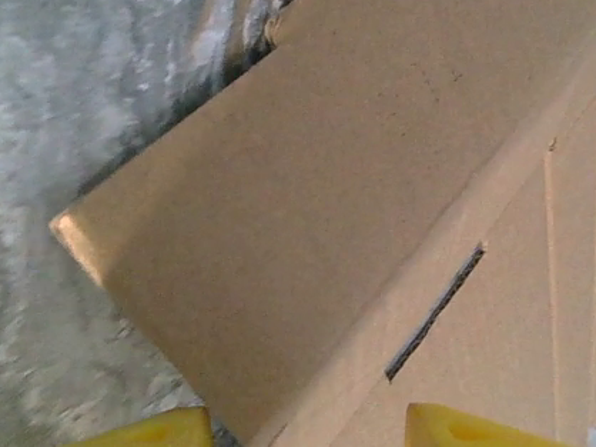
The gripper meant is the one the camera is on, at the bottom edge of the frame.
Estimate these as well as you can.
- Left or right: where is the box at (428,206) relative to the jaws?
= right
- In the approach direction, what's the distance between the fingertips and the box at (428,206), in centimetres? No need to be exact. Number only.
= 5
